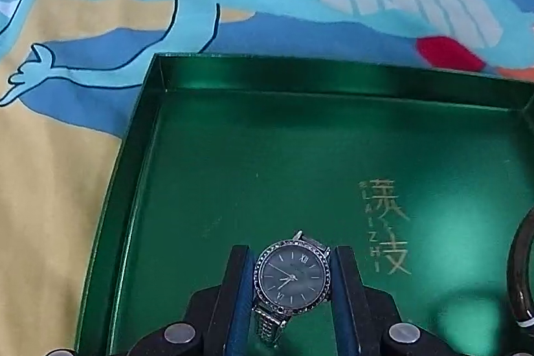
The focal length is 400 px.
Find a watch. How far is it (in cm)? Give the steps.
Pixel: (290, 270)
Endpoints: (260, 255), (309, 310)
Span in the image = √((309 − 260)² + (310 − 255)²) = 74 px
Real span ≈ 2.0 cm
Depth = focal length × real span / span in the image = 400 × 2.0 / 74 = 10.8 cm
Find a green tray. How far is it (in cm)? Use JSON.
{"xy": [417, 168], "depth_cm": 24.9}
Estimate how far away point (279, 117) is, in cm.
26.7
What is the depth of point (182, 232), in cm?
20.6
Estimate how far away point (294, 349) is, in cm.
17.2
